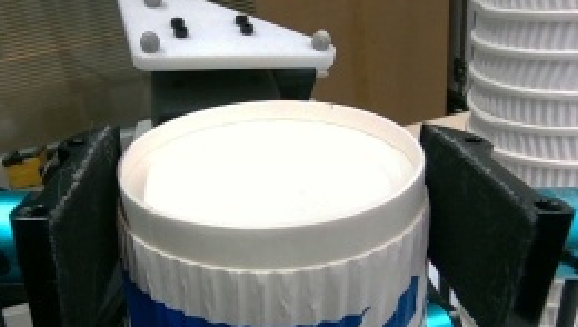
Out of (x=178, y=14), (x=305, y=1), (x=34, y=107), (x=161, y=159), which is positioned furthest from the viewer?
(x=34, y=107)

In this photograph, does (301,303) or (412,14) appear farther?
(412,14)

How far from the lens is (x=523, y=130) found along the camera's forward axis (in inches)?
8.23

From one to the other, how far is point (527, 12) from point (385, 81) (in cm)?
185.9

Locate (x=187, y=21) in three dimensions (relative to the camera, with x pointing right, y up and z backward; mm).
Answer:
(-33, 46, -154)

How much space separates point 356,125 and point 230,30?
6.6cm

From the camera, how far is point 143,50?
13.7 centimetres

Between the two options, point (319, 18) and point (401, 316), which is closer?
point (401, 316)

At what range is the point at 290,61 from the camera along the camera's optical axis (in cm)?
15.0

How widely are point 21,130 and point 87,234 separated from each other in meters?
2.709

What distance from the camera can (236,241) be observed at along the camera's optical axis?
0.071m

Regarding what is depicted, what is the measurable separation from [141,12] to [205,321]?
4.59 inches

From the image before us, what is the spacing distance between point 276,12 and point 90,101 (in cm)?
119.9

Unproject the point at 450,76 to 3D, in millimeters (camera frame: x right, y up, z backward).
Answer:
(654, 354, -2098)

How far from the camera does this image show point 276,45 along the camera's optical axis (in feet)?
0.496

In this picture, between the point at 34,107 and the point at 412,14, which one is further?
the point at 34,107

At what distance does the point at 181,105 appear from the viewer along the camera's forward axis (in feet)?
0.489

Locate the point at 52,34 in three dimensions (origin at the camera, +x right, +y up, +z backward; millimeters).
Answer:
(-1166, 638, -2285)

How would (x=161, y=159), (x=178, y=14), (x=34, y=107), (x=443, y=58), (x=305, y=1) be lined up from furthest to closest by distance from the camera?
(x=34, y=107) → (x=443, y=58) → (x=305, y=1) → (x=178, y=14) → (x=161, y=159)

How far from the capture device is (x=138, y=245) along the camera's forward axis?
7.9 cm

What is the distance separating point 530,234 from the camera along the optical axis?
0.074 metres

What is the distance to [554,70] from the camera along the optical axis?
7.73 inches

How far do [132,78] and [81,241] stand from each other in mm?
2615
